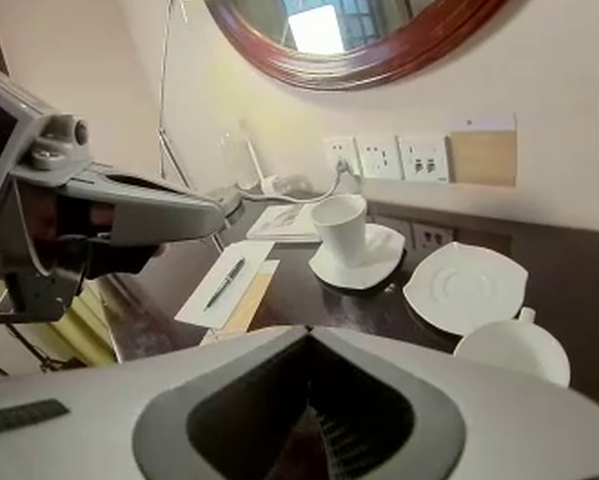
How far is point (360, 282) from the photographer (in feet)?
1.290

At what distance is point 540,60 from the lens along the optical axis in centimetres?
22.7

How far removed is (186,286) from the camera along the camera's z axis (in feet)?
1.772

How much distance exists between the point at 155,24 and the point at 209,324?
1.087 meters

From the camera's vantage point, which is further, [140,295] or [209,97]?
[209,97]

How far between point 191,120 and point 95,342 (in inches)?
49.34

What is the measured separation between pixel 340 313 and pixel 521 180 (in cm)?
34.0

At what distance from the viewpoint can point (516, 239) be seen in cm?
35.2

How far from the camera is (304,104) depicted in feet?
1.827

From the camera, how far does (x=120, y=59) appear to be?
3.156 ft

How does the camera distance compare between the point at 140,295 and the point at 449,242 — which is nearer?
the point at 449,242

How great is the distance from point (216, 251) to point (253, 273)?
0.486ft

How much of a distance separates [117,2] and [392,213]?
1502 millimetres

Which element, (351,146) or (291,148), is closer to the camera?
(351,146)

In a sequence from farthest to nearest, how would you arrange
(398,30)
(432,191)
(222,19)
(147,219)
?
(222,19) > (432,191) > (398,30) > (147,219)

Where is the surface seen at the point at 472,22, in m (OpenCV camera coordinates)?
(0.222, -0.264, 0.239)

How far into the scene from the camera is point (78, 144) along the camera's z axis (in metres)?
0.152

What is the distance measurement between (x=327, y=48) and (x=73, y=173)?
1.493 ft

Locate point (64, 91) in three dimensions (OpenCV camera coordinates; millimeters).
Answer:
(-1028, -583, 854)

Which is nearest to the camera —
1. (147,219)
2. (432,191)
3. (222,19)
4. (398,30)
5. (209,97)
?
(147,219)

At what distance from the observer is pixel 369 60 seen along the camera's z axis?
37.2 centimetres

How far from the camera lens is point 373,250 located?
43.7 centimetres

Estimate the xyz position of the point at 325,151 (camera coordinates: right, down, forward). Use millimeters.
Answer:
(60, -198, 593)
